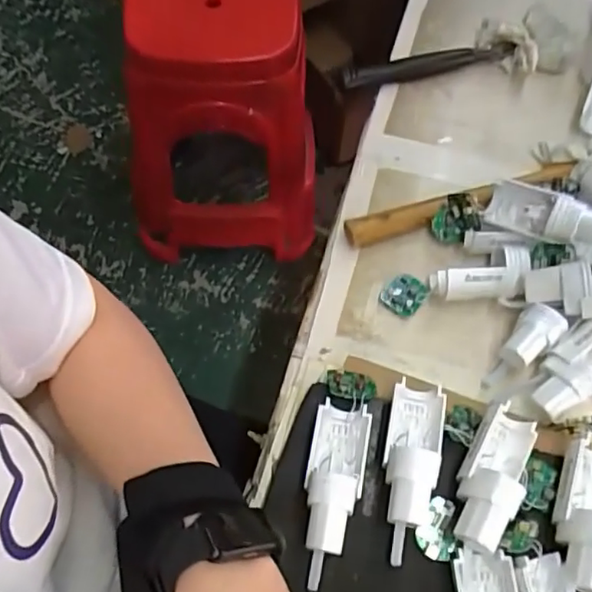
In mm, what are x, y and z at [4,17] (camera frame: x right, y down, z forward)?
(-780, -744, 1598)

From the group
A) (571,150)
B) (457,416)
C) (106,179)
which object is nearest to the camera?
(457,416)

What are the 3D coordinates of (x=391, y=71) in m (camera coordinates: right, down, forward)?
(0.087, -0.203, 0.539)

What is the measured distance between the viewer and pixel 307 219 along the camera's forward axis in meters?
1.223

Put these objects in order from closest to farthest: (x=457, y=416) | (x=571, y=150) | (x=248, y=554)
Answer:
1. (x=248, y=554)
2. (x=457, y=416)
3. (x=571, y=150)

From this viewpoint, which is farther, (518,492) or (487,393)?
(487,393)

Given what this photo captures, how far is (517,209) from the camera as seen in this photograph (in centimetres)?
43.4

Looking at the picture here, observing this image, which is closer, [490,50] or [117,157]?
[490,50]

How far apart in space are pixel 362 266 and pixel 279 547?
238 mm

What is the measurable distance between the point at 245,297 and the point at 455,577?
3.106 ft

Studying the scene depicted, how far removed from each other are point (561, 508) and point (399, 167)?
0.294 m

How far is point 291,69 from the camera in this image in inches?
37.02

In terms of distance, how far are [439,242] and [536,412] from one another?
5.85 inches

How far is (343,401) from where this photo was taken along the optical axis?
38.2cm

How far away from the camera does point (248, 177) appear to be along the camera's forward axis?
4.640ft

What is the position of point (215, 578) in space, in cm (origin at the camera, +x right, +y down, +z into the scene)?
(-3.7, 13.2, 26.2)

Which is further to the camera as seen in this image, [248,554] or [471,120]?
[471,120]

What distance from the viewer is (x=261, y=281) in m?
1.263

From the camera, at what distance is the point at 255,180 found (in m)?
1.411

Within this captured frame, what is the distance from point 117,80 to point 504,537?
1.606m

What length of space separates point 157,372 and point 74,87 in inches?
53.90

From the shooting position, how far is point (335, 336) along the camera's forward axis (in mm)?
428

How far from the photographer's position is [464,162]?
51.0 centimetres
